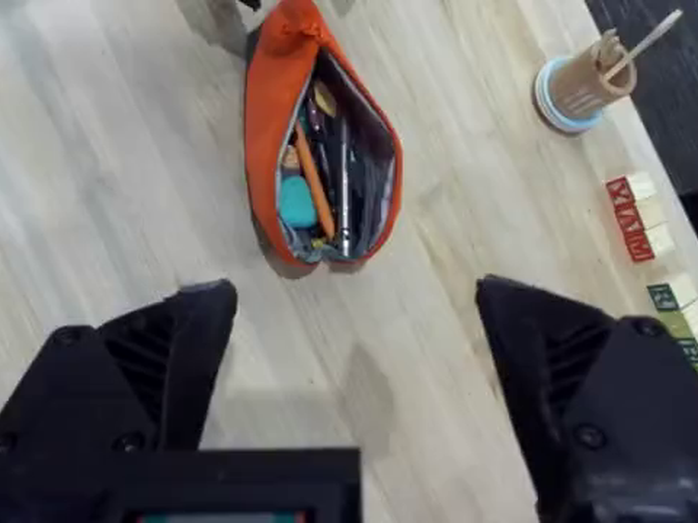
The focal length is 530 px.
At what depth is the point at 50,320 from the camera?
401 millimetres

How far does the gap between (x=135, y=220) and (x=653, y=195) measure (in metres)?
0.50

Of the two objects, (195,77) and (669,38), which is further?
(669,38)

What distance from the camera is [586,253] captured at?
55.0 centimetres

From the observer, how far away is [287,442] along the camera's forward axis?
439mm

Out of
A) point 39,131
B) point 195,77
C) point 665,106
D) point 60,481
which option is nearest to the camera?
point 60,481

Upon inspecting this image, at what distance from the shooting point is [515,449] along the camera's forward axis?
0.50 metres

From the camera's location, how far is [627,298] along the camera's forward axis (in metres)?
0.56

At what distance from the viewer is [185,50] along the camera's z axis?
0.46 meters

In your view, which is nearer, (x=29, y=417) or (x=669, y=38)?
(x=29, y=417)

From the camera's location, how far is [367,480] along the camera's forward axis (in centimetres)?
45.2

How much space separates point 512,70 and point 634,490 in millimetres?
532

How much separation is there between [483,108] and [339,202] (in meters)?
0.21

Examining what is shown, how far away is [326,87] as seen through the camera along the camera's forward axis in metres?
0.44

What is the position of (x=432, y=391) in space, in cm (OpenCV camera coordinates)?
(7.5, 11.7, 48.1)

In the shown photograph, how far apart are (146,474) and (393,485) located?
1.318 ft

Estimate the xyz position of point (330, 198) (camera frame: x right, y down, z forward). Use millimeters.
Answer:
(-15, -52, 439)

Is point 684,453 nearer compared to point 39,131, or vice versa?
point 684,453

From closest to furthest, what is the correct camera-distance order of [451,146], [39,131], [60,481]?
[60,481], [39,131], [451,146]

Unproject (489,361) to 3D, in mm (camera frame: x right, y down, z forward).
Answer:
(132, 94, 501)

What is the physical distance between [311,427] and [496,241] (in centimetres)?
24.8

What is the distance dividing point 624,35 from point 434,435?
1.79 meters

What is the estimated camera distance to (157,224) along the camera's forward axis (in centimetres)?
43.2
